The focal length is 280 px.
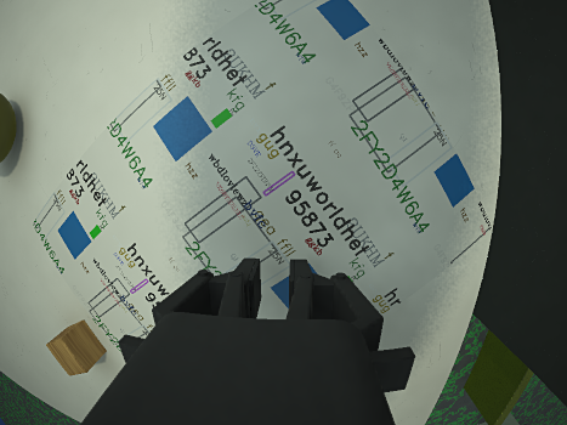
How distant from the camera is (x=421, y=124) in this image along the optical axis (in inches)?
5.72

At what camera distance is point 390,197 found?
0.15 meters

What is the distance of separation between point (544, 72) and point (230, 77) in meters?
0.57

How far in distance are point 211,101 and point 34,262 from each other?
22.2cm

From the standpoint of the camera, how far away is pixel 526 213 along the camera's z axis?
1.331ft

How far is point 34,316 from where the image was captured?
19.6 centimetres

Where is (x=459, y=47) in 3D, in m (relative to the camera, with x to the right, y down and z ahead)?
(0.115, -0.105, 0.133)

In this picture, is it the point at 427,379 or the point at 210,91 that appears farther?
the point at 427,379

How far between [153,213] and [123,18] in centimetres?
14.0

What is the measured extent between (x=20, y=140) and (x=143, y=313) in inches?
7.28

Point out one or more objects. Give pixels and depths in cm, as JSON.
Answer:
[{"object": "block", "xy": [77, 349], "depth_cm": 16.4}]

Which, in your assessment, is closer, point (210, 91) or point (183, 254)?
point (210, 91)

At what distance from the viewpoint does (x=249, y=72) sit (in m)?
0.14

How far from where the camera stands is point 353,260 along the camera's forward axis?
164 millimetres

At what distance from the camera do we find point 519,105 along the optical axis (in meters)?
0.40

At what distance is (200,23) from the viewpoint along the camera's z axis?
138mm

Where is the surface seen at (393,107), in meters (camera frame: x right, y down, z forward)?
(0.064, -0.060, 0.144)

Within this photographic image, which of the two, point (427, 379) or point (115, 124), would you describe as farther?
point (427, 379)
